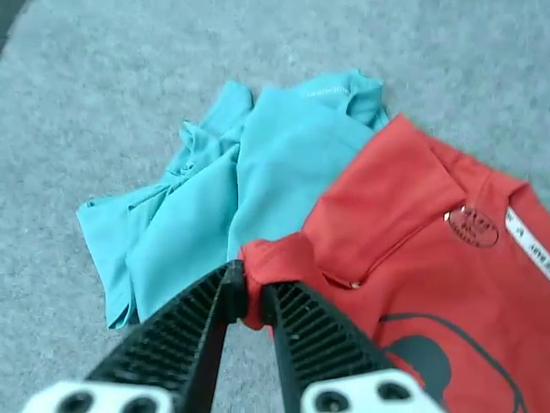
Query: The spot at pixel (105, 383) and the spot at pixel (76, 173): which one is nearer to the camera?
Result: the spot at pixel (105, 383)
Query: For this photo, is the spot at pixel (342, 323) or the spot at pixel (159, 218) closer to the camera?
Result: the spot at pixel (342, 323)
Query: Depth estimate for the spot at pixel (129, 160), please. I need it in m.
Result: 0.332 m
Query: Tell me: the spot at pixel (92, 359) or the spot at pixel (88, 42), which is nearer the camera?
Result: the spot at pixel (92, 359)
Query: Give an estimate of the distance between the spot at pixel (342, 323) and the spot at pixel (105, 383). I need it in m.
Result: 0.054 m
